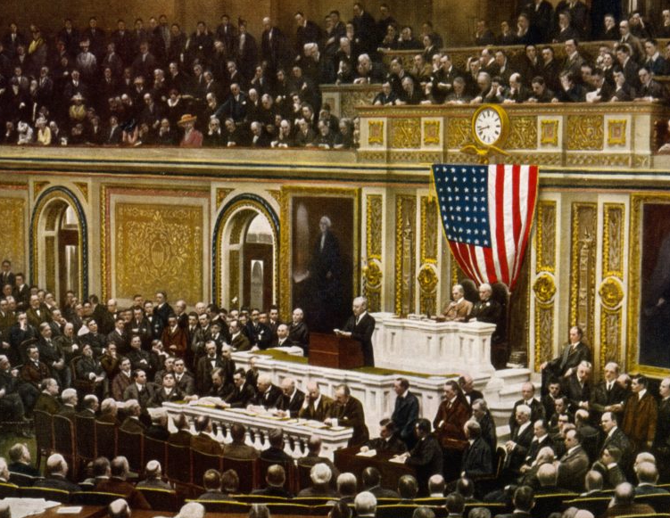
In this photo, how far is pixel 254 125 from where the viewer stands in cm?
1511

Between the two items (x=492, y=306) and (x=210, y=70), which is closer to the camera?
(x=492, y=306)

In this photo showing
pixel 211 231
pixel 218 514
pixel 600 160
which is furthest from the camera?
pixel 211 231

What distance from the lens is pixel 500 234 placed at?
1288 centimetres

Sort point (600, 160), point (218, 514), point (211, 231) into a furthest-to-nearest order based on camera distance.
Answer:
point (211, 231), point (600, 160), point (218, 514)

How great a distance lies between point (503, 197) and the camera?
1287 centimetres

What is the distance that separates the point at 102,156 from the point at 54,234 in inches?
44.2

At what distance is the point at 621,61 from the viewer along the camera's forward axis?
41.7 feet

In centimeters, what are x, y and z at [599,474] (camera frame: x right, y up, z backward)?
(215, -176, -1018)

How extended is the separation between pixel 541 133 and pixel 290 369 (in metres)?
3.54

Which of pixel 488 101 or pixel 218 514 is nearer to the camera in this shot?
pixel 218 514

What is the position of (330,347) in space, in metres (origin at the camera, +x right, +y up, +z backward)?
(-0.05, -0.90, -12.89)

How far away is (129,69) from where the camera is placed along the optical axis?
55.5ft

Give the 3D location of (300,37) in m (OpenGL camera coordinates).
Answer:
(-0.43, 2.74, -15.63)

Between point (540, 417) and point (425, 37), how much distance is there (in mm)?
5111

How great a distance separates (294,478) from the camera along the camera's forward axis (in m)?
11.5

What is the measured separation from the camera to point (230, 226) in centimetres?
1483

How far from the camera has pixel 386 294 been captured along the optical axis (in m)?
13.5

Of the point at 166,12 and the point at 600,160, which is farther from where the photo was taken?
the point at 166,12

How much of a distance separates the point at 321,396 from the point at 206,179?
144 inches

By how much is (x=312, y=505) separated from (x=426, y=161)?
14.5 feet

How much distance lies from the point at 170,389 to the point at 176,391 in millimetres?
69

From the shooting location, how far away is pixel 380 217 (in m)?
13.7
